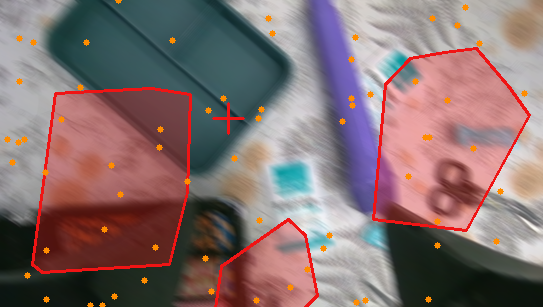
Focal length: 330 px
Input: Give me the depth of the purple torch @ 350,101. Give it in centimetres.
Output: 32.5
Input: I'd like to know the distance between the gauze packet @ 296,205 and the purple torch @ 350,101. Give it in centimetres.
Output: 12.3
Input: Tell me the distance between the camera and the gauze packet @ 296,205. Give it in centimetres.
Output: 35.3
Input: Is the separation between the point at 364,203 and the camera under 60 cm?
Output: yes
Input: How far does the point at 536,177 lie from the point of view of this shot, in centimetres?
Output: 35.1
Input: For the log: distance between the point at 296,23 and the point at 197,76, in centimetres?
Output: 12.2
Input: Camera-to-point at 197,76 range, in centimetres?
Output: 36.2
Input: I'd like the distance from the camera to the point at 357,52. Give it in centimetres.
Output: 36.1
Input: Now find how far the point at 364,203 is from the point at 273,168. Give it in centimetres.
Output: 10.3
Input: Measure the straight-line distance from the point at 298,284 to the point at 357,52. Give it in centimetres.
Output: 26.4
